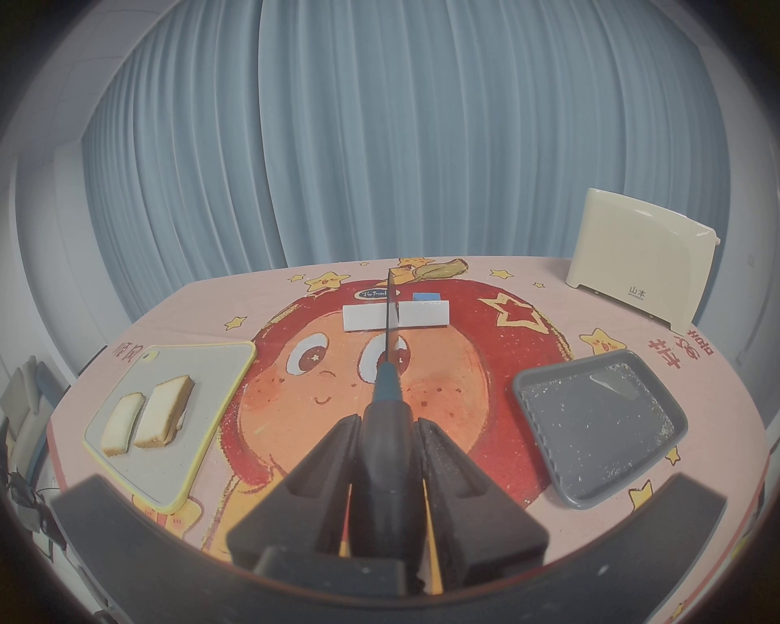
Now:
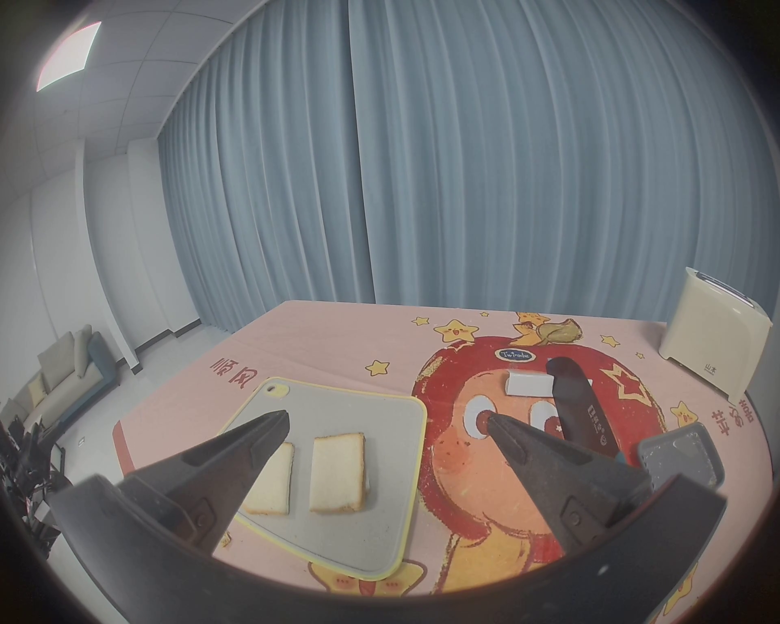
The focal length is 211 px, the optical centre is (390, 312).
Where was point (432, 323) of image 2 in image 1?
[305, 278]
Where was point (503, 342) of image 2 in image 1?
[369, 284]
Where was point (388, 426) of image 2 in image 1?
[216, 370]
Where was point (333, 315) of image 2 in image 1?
[220, 286]
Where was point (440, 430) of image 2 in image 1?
[261, 369]
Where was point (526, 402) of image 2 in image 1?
[366, 336]
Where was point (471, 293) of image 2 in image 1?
[384, 257]
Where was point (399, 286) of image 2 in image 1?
[313, 258]
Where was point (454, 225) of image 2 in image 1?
[359, 190]
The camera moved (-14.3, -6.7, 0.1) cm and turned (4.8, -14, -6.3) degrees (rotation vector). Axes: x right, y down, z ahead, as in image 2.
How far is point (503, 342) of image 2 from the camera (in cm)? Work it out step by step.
Match in image 1: (369, 284)
Lens distortion: too large to triangulate
Depth by eye ~ 33.8 cm
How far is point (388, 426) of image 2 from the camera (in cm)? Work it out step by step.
Match in image 1: (216, 370)
Lens distortion: too large to triangulate
Depth by eye ~ 22.0 cm
